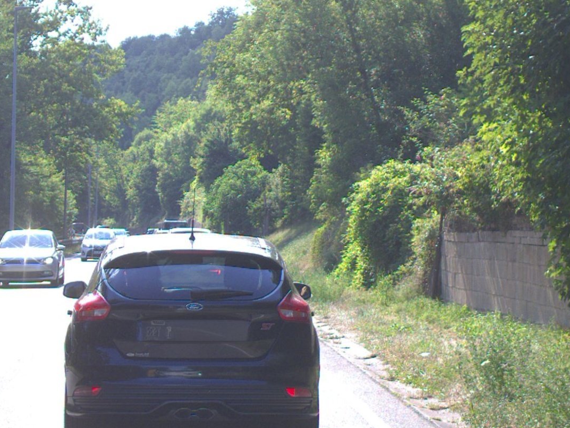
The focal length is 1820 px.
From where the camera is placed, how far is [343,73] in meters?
55.2

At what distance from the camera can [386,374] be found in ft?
63.0

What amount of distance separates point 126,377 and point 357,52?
44953mm

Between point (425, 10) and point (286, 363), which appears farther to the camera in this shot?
point (425, 10)

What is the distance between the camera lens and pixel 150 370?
464 inches

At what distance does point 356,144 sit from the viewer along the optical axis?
61.5 metres

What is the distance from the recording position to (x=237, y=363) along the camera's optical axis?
11917 mm

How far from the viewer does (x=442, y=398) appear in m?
16.8

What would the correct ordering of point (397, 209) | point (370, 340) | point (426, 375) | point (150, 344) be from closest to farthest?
point (150, 344), point (426, 375), point (370, 340), point (397, 209)

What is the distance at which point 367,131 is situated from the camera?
55.3m

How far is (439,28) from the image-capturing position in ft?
184

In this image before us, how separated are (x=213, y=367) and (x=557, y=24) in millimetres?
8095

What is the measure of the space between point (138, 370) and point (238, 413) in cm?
71

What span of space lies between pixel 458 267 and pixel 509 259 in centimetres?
508

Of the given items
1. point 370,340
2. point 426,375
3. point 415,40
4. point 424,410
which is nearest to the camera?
point 424,410

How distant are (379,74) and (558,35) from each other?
40155 mm

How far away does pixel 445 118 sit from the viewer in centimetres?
4844

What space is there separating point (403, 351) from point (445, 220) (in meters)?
12.6

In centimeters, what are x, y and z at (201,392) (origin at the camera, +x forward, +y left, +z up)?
(1176, 54, -114)

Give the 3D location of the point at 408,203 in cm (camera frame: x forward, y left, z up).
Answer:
(3810, -258, 20)

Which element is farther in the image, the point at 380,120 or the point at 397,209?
the point at 380,120

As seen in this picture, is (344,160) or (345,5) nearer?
(345,5)

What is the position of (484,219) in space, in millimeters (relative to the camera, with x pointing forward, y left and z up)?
(29793, -3237, -91)
